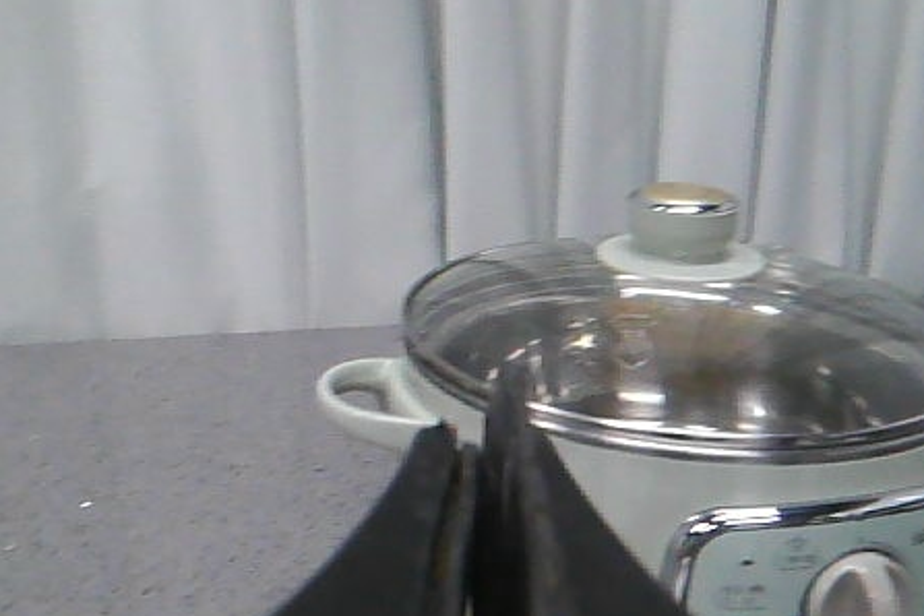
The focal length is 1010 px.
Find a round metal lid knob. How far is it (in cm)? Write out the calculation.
Position in the image: (683, 222)
Edge pixels: (628, 214), (734, 230)
Span in the image = √((734 − 628)² + (230 − 214)²) = 107 px
Real span ≈ 4.3 cm
Distance from the camera = focal length × real span ÷ span in the image = 1010 × 4.3 ÷ 107 = 40.6 cm
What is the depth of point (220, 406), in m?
0.688
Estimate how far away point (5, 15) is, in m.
0.723
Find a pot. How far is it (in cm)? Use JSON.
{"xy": [743, 499], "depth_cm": 32.6}
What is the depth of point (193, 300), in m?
0.820
